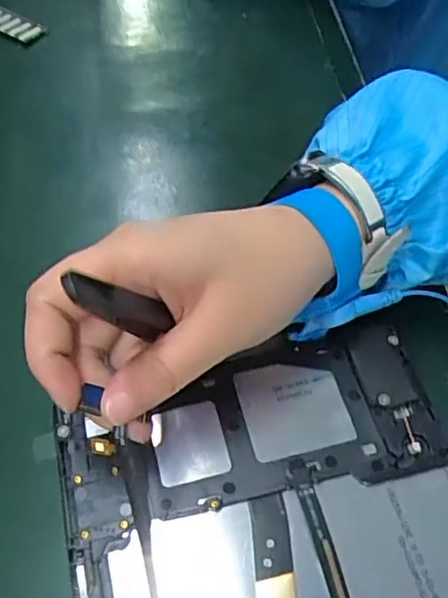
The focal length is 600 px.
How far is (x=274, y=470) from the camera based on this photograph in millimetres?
229

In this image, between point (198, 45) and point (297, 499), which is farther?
point (198, 45)

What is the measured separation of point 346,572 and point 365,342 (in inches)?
3.79

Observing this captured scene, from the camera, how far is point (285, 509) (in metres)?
0.221

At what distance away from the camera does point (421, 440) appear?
0.233m

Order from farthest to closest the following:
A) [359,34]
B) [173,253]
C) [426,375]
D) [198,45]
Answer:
1. [359,34]
2. [198,45]
3. [426,375]
4. [173,253]

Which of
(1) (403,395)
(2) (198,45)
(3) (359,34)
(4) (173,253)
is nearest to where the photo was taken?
(4) (173,253)

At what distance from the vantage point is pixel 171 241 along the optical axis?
201 millimetres

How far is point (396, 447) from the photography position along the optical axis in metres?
0.233

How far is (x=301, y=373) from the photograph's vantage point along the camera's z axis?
25.1 cm

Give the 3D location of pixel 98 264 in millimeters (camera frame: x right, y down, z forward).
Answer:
(-42, -11, 200)

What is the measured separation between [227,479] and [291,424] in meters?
0.034

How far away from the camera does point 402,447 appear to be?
0.233 m

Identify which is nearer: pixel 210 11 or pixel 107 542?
pixel 107 542

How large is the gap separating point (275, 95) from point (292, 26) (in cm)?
6.3

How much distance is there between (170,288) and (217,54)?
28.0 centimetres

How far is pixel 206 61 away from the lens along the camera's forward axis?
424mm

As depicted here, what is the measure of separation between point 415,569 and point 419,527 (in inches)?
0.60

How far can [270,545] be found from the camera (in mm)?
214

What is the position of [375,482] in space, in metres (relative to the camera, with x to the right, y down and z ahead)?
(0.058, 0.070, 0.226)

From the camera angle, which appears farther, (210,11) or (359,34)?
(359,34)

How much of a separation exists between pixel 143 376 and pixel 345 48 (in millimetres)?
325

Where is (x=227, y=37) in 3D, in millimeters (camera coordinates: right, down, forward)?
(2, -184, 437)
